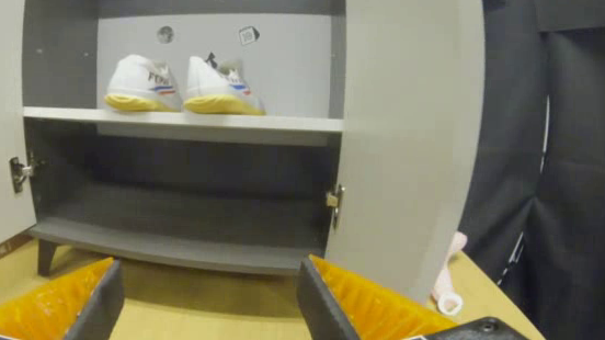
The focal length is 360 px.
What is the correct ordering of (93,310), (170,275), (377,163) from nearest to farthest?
(93,310) < (377,163) < (170,275)

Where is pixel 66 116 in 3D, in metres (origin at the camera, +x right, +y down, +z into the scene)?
(-0.322, -0.078, 0.398)

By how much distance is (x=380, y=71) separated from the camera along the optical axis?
0.912 ft

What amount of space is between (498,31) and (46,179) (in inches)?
46.25

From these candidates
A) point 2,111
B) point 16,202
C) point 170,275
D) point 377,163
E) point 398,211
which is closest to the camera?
point 398,211

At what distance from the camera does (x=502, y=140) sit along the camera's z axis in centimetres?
92.1

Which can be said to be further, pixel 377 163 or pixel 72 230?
pixel 72 230

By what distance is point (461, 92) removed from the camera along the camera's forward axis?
0.155 m

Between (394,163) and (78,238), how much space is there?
0.420 metres

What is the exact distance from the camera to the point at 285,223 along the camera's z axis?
21.57 inches

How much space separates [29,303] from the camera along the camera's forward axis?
86 mm

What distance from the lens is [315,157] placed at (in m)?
0.672

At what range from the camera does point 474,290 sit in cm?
59.9

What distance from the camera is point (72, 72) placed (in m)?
0.529

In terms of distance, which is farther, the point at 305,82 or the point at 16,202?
the point at 305,82

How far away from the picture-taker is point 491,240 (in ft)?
3.347

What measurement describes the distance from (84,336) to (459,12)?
0.215 metres

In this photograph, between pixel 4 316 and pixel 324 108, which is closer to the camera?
pixel 4 316

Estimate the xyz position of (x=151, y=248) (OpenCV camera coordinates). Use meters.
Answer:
(-0.192, 0.123, 0.424)

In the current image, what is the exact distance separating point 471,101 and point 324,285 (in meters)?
0.115

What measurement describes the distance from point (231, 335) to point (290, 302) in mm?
120

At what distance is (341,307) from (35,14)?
0.597 m

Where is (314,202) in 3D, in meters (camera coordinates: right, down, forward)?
(0.023, 0.067, 0.646)
